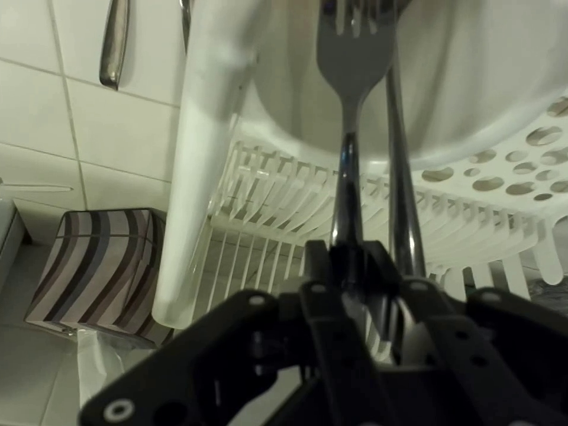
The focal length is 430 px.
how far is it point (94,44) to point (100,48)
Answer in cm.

about 0.4 centimeters

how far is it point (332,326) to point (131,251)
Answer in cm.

about 39.3 centimeters

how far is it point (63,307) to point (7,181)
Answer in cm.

about 15.2 centimeters

